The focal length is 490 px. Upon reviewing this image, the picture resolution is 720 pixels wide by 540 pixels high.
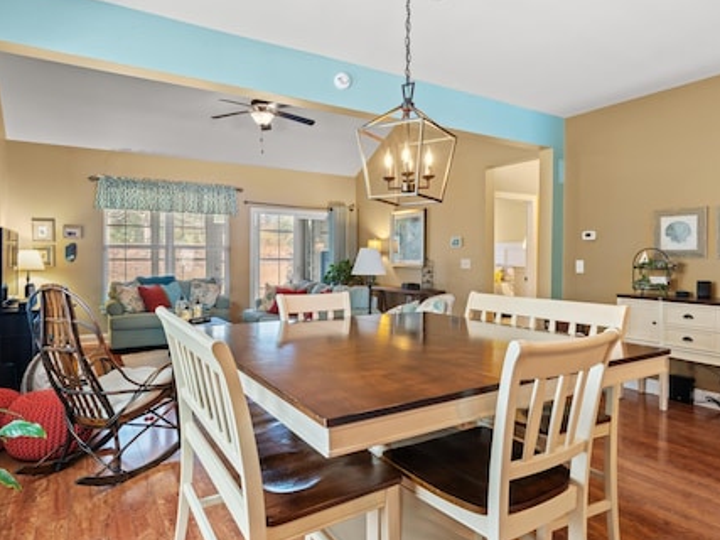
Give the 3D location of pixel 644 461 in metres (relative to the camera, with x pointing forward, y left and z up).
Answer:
(2.69, -1.59, -1.07)

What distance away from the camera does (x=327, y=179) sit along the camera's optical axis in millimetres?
8317

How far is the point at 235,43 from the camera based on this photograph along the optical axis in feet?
10.0

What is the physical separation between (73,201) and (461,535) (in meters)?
6.59

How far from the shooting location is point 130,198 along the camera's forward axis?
676 cm

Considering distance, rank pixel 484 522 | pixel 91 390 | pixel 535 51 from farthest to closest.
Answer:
pixel 535 51, pixel 91 390, pixel 484 522

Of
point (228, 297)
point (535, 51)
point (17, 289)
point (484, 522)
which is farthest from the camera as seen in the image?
point (228, 297)

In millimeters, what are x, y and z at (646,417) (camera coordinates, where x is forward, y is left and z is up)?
(3445, -2053, -1054)

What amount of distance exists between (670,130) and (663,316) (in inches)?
59.8

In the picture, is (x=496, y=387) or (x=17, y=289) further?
(x=17, y=289)

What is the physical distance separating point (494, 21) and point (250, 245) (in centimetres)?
561

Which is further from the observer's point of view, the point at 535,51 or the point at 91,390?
the point at 535,51

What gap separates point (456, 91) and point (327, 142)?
380 cm

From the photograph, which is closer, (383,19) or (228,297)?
(383,19)

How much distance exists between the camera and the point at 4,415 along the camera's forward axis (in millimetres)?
2826

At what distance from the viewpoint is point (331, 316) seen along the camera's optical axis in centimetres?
294

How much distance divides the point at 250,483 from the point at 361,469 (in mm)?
367

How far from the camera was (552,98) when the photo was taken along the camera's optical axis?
4.11m

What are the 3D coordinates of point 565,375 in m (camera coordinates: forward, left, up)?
(1.20, -0.51, -0.26)

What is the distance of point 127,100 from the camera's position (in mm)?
5828

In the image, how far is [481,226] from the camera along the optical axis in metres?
5.97

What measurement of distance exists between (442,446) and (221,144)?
6384 millimetres

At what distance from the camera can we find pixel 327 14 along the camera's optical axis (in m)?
2.78
